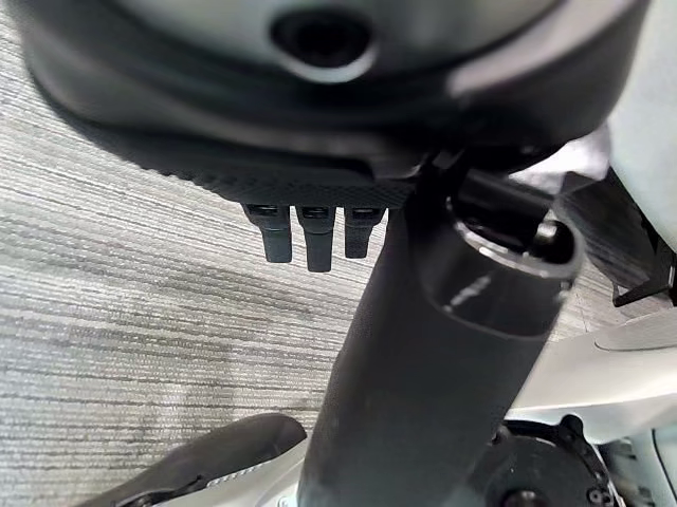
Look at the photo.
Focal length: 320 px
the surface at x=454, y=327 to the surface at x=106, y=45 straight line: 71 mm.
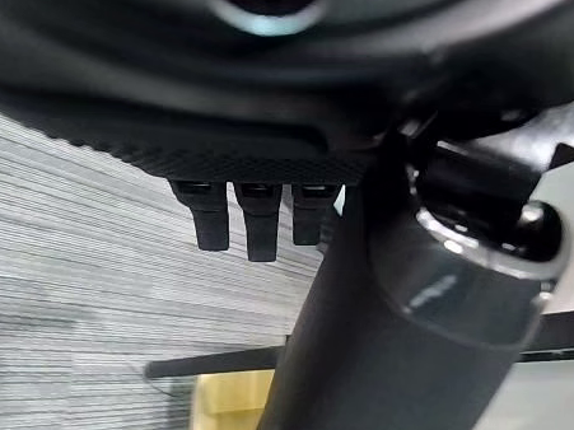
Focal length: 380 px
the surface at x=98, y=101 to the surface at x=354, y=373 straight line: 62 mm.
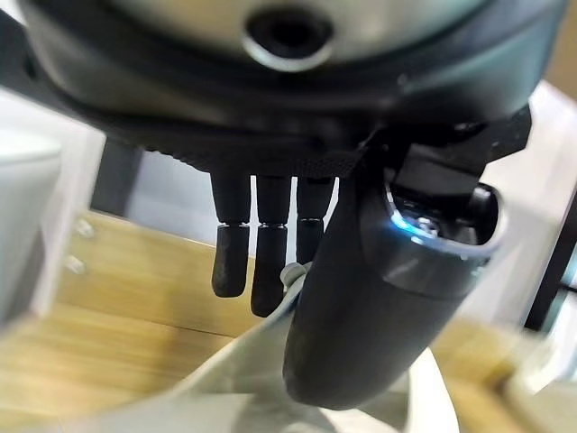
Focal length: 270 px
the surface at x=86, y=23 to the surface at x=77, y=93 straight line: 16 mm.
